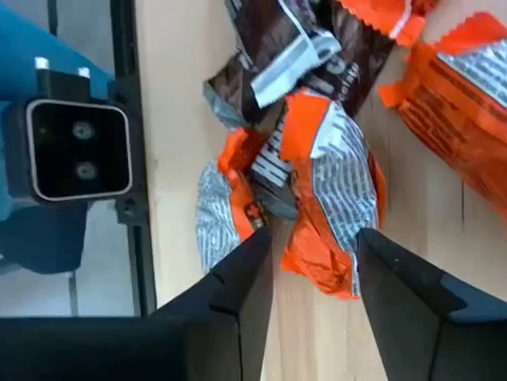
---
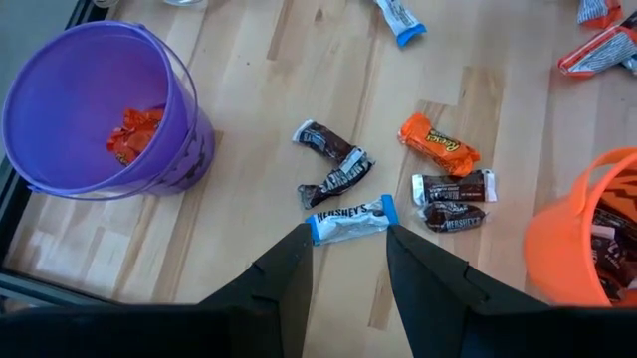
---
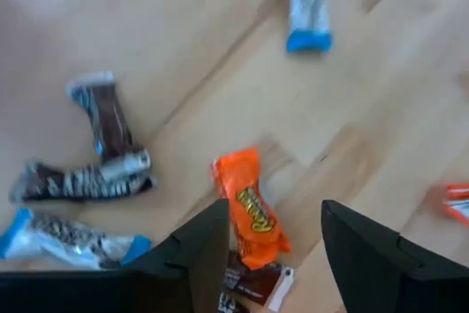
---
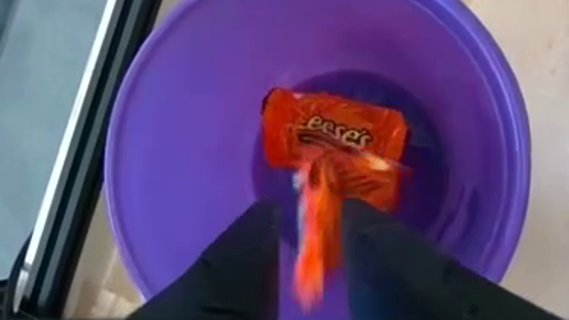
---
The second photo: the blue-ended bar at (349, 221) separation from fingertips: 192 mm
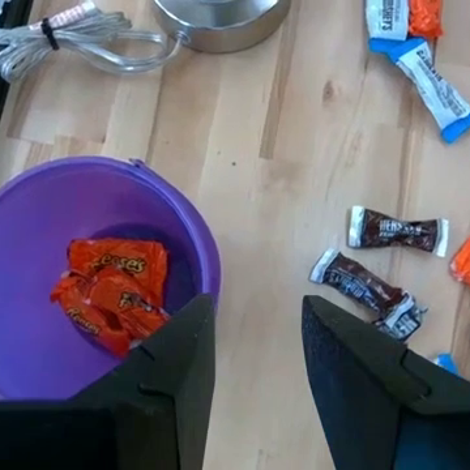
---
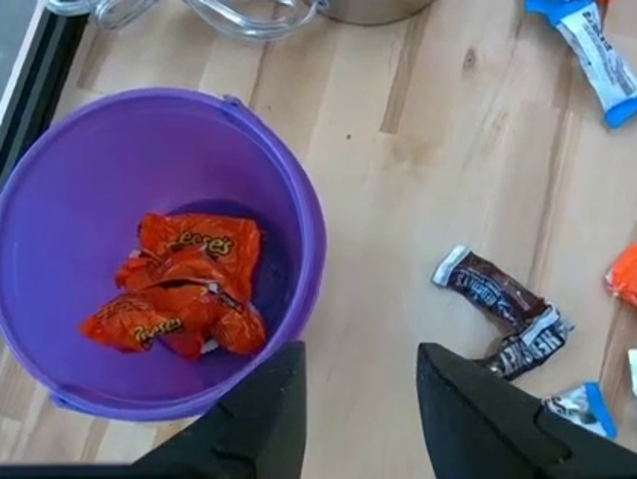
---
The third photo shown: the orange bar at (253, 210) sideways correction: 9 mm to the left
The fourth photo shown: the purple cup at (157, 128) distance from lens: 204 mm
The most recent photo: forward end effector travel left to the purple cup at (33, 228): 130 mm
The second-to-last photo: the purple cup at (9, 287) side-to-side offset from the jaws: 149 mm to the left
